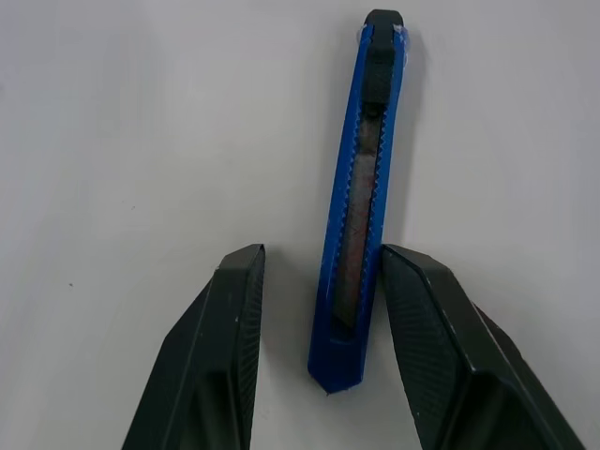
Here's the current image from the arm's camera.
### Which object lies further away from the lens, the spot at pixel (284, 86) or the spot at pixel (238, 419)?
The spot at pixel (284, 86).

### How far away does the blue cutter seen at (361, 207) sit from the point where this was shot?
Around 98mm.

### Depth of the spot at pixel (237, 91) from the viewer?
It's about 112mm away.

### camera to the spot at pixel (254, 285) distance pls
Approximately 87mm.

